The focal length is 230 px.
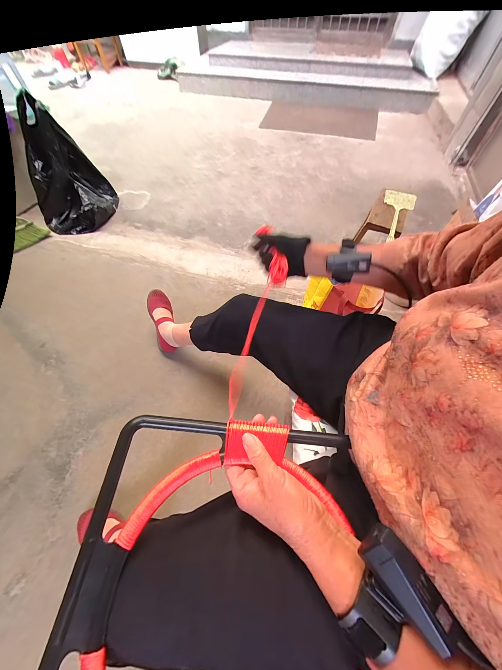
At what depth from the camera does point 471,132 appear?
1.512 metres

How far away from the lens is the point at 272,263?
0.466 metres

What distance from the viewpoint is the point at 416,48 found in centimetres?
157.1

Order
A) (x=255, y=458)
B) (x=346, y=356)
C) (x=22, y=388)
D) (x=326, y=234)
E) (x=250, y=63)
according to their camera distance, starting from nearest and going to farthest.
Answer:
1. (x=255, y=458)
2. (x=346, y=356)
3. (x=22, y=388)
4. (x=326, y=234)
5. (x=250, y=63)

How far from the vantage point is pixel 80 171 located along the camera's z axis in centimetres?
138.3

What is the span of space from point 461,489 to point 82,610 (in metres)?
0.344

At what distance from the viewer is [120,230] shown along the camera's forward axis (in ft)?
4.585

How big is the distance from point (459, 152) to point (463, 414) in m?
2.261

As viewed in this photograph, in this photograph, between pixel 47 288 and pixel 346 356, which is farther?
pixel 47 288

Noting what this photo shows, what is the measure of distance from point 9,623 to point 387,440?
966 millimetres

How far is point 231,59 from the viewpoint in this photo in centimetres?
174.9

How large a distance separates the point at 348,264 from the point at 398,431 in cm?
26.7

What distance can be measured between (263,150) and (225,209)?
79.2 cm

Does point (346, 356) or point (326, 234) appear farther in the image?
point (326, 234)

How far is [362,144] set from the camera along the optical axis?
1.645 meters

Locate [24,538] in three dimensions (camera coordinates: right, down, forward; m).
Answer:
(-0.613, 0.550, 0.625)

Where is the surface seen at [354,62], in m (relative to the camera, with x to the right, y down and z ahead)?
(0.599, -1.572, 1.336)

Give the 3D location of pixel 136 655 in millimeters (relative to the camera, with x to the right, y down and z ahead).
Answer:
(-106, 296, 214)

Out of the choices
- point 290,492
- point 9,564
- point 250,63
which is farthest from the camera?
point 250,63

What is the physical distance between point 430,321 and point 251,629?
0.340m

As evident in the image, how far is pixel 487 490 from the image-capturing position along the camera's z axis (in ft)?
0.506

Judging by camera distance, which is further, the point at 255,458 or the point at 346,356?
the point at 346,356

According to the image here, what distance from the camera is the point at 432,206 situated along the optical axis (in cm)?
154.2
